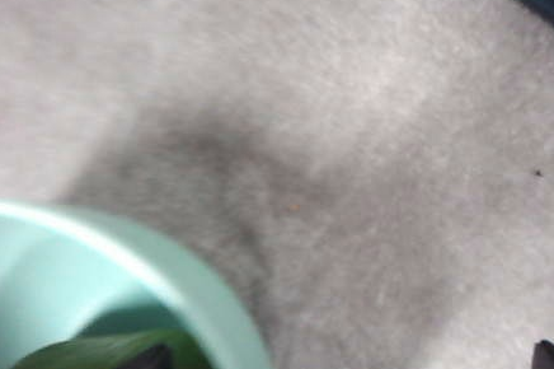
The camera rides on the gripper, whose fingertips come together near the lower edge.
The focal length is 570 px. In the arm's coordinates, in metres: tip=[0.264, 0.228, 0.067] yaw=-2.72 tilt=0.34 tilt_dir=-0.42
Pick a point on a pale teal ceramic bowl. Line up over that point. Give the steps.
Pale teal ceramic bowl: pixel (31, 276)
Spot straight below the gripper: (386, 310)
Offset right in the image ≈ -0.100 m
Offset up in the image ≈ 0.007 m
Image right, in the arm's axes = (cos(yaw), sin(yaw)) = (cos(-2.72), sin(-2.72)) = (-0.912, -0.409)
Image up, in the arm's axes = (-sin(yaw), cos(yaw)) = (0.409, -0.912)
Move = offset right × image right + offset up × image up = -0.100 × (-0.912, -0.409) + 0.007 × (0.409, -0.912) = (0.094, 0.035) m
Target = tip + move = (0.264, 0.228) + (0.094, 0.035) = (0.358, 0.263) m
Distance to move = √(0.094² + 0.035²) = 0.100 m
Lined up before the move (within 0.02 m)? 0.100 ≥ 0.02, so no
